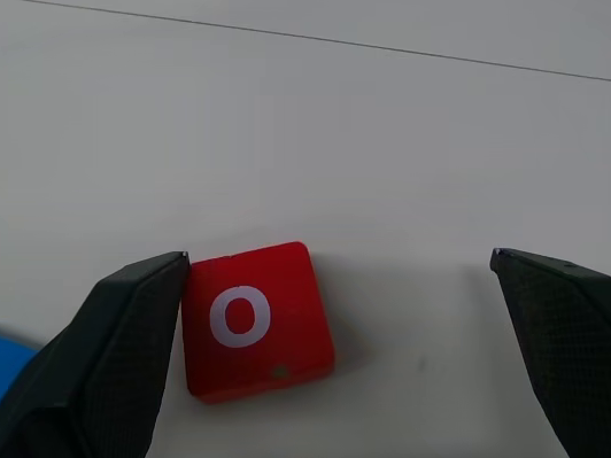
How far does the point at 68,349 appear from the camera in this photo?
61 mm

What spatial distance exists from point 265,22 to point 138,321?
0.128m

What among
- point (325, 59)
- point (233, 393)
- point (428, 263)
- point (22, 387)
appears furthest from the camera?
point (325, 59)

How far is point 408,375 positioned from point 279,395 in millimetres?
29

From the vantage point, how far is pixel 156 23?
154 mm

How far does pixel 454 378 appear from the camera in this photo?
10.0 centimetres

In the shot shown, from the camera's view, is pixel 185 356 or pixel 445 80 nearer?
pixel 185 356

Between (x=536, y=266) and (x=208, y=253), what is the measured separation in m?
0.070

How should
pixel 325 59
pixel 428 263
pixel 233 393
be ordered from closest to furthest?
pixel 233 393 < pixel 428 263 < pixel 325 59

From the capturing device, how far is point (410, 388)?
0.325 ft

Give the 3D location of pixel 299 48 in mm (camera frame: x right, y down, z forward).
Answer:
(-2, -63, 156)

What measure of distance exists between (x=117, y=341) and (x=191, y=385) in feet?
0.089

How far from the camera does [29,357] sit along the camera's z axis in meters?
0.089

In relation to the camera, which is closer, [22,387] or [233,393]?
[22,387]

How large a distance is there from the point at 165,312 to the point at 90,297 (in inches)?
0.58

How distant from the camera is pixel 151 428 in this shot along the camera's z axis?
0.075 metres

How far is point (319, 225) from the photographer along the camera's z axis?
4.52 inches

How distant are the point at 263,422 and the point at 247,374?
13mm

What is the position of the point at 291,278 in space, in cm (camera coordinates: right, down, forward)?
(-0.3, 1.1, 9.8)

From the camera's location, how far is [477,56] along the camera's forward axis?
16.4cm

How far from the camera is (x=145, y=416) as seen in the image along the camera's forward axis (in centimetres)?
7.3

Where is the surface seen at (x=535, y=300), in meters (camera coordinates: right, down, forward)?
(0.043, 0.013, 0.085)

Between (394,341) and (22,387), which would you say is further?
(394,341)
